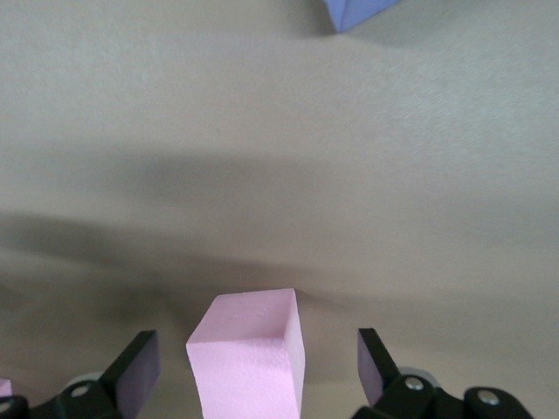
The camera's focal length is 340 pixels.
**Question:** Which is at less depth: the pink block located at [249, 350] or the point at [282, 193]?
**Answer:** the pink block located at [249, 350]

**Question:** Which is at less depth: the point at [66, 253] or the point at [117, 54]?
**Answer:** the point at [117, 54]

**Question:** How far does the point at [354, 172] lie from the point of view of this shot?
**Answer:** 0.220 metres

